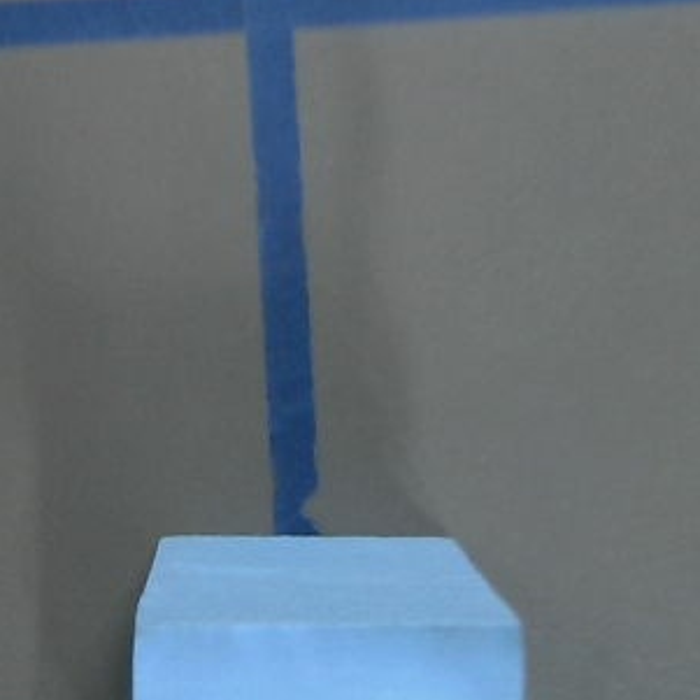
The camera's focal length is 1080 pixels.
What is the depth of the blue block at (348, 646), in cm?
15.9
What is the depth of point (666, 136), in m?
0.225
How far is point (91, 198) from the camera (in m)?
0.224
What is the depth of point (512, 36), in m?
0.226
